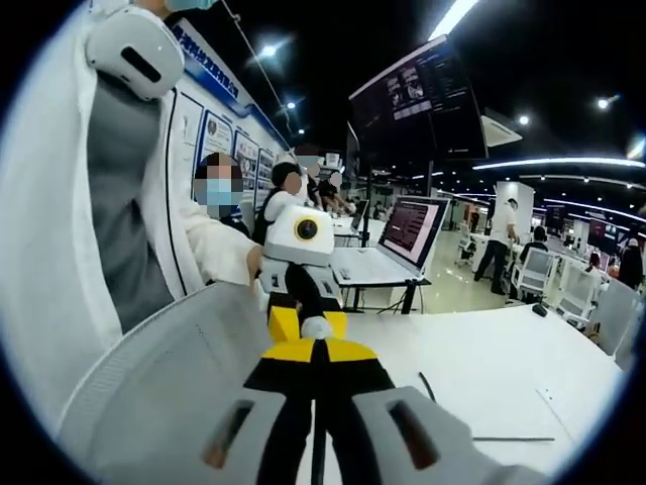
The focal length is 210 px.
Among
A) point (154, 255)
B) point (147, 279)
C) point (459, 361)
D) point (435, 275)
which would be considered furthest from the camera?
point (435, 275)

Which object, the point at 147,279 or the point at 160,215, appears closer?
the point at 147,279

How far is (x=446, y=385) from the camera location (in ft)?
1.077

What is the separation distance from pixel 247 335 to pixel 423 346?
45.0cm

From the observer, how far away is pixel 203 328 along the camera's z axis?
0.718ft

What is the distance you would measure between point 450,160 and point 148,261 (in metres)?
0.697

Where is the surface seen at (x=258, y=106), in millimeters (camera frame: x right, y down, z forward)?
(-978, -2061, 2630)

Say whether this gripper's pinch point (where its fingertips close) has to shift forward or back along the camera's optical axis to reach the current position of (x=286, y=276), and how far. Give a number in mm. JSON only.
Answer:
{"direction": "forward", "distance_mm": 99}

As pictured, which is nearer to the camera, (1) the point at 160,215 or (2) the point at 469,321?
(1) the point at 160,215

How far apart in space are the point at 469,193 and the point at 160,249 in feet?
19.702

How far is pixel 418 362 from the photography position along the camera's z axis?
42.0 cm

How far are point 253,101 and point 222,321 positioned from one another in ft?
10.631

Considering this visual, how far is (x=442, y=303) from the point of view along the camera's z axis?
2.240 meters

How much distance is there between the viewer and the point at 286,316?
0.172 metres

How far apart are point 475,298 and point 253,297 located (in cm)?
307.3

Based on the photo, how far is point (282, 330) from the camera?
6.37 inches

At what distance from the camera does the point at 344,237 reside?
1.514 m

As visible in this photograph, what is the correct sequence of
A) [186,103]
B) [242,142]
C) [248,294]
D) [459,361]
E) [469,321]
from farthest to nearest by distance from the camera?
[242,142] → [186,103] → [469,321] → [459,361] → [248,294]

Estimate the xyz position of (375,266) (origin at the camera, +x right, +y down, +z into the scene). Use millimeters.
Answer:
(171, 76, 676)

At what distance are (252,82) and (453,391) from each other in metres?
3.320

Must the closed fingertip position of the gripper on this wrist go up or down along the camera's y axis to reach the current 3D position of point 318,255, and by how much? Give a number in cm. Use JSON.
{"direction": "up", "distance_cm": 4.8}

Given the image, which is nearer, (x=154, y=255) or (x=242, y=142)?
(x=154, y=255)

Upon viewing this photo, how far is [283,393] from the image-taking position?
0.063 meters

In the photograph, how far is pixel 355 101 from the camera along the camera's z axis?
0.755 meters

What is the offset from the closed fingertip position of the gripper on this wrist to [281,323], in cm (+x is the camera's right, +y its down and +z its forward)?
(-3.9, 0.5, 3.9)

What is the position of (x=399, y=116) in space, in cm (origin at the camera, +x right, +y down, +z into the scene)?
(25.1, -42.0, 58.5)

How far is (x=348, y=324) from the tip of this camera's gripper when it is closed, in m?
0.496
